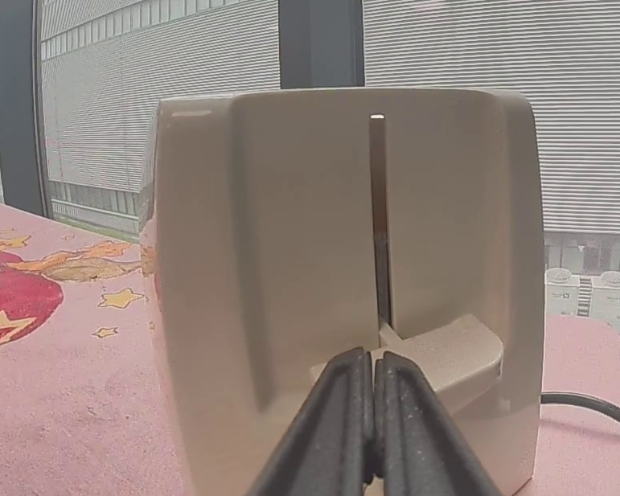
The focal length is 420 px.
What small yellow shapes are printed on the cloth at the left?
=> Stars
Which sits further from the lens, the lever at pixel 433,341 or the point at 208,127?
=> lever at pixel 433,341
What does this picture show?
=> A dark gripper reaches toward a beige appliance with a slot and a lever, standing on a pink cloth in front of windows with blinds.
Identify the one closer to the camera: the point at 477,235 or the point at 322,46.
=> point at 477,235
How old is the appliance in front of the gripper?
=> The photo can't show how old it is.
